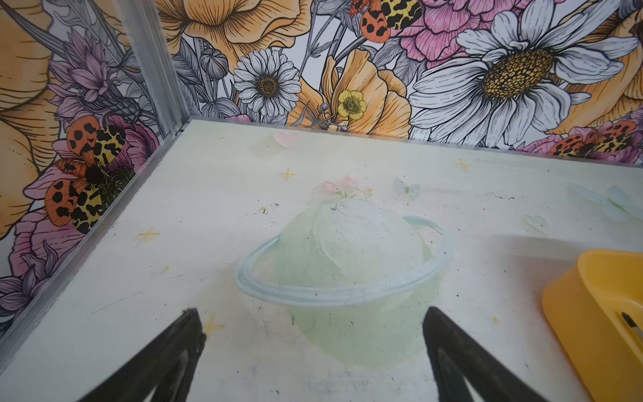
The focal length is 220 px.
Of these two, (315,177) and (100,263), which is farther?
(315,177)

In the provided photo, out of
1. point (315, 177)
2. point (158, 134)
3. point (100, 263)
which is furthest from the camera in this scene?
point (158, 134)

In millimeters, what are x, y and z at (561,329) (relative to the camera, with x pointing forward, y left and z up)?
(220, -241, -123)

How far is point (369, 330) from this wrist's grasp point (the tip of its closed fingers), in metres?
0.164

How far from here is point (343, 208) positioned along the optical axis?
332 millimetres

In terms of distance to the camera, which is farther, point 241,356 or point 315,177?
point 315,177

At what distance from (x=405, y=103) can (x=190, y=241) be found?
0.432m

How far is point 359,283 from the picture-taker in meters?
0.259

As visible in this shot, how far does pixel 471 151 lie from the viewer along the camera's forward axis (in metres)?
0.451

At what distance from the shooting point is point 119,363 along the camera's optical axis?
196 mm

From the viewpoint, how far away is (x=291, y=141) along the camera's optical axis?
0.414 m

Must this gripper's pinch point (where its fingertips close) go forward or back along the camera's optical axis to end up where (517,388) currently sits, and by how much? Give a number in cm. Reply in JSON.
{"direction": "back", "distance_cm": 3.7}

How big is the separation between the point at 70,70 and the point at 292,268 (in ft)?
1.174

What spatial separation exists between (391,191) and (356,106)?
18.9cm

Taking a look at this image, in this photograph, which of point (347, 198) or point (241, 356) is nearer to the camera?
point (241, 356)

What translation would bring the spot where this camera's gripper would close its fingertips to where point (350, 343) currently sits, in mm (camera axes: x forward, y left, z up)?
(124, -33, -84)

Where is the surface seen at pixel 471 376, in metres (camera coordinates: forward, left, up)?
(0.069, -0.048, -0.052)

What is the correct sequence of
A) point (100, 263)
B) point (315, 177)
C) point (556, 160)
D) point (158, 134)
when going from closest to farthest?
point (100, 263), point (315, 177), point (158, 134), point (556, 160)

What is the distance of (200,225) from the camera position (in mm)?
292

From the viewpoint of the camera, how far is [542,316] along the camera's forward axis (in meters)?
0.254

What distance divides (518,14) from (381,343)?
484 millimetres

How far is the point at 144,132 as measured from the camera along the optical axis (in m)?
0.397

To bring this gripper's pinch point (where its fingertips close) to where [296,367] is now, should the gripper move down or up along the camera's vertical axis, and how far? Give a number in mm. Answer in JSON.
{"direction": "down", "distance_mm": 95}

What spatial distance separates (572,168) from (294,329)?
23.80 inches

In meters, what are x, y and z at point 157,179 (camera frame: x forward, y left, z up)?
(0.344, 0.241, 0.023)

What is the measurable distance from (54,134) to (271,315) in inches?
12.86

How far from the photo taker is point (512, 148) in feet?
1.623
